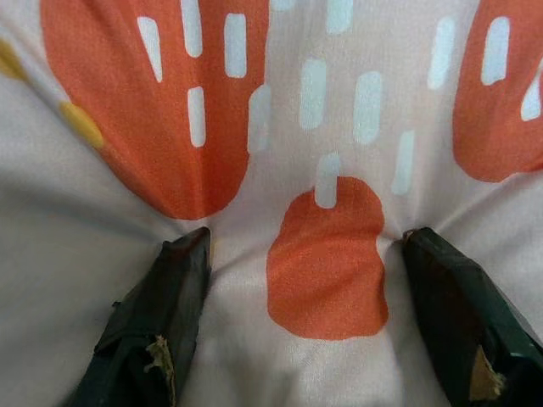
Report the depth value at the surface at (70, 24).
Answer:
0.076 m.
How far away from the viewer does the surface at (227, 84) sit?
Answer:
0.089 m.
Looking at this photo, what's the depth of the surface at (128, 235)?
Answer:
0.094 m.
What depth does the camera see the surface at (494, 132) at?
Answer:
0.091 m.
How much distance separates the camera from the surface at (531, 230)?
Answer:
0.098 m.
